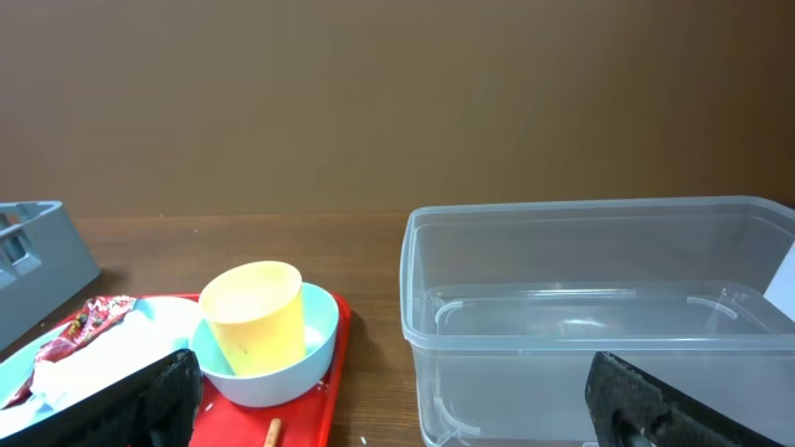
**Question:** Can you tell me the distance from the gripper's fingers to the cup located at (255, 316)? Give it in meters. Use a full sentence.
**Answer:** From the fingertips, the distance to the cup located at (255, 316) comes to 0.23 m.

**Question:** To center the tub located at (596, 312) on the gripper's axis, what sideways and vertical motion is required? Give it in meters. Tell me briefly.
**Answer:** It's 0.20 m right and 0.17 m down.

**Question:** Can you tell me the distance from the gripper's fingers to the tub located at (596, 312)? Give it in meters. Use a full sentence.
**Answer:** From the fingertips, the distance to the tub located at (596, 312) comes to 0.36 m.

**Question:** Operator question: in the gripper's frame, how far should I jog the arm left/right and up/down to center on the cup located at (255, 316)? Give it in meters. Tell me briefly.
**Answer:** It's 0.10 m left and 0.12 m down.

